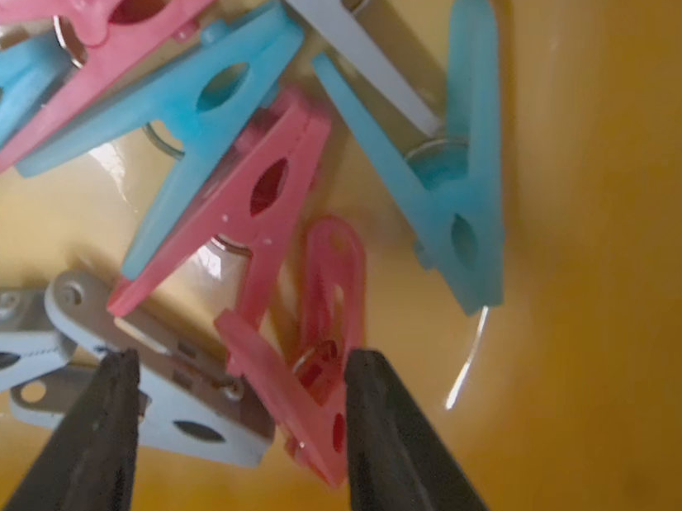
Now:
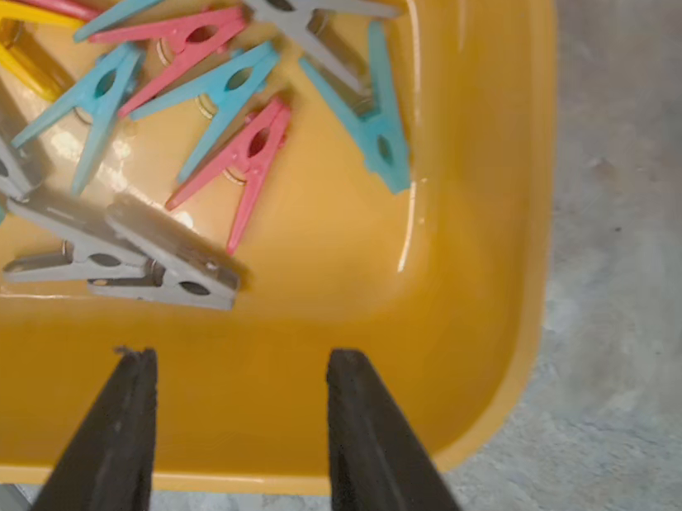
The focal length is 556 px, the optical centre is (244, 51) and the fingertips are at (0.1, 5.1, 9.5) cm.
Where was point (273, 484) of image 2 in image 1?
out of view
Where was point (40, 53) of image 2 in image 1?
out of view
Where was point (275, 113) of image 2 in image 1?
[298, 130]
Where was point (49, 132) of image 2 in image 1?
out of view
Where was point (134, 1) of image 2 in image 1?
out of view
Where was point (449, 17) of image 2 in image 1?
out of view
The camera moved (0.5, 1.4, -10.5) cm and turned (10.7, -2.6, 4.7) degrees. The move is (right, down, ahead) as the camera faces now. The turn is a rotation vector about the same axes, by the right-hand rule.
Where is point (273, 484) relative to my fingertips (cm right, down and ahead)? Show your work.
In image 1: out of view, so can't triangulate
Depth ≈ 15.2 cm
Right of the camera ≈ 0.8 cm
Down from the camera ≈ 11.0 cm
From the fingertips = (right, down, depth) − fingertips = (0.8, 11.0, 15.2) − (0.1, 5.1, 9.5) = (0.7, 5.9, 5.7) cm
Between the fingers? no
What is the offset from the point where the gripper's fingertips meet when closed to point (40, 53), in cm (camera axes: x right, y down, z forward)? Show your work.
In image 1: out of view, so can't triangulate
Depth ≈ 21.5 cm
Right of the camera = (x − centre x) × depth / focal length = (40 − 244) × 21.5 / 556 = -7.9 cm
Down from the camera = (y − centre y) × depth / focal length = (53 − 51) × 21.5 / 556 = 0.1 cm
From the fingertips = (right, down, depth) − fingertips = (-7.9, 0.1, 21.5) − (0.1, 5.1, 9.5) = (-8.0, -5.0, 12.0) cm
Between the fingers? no
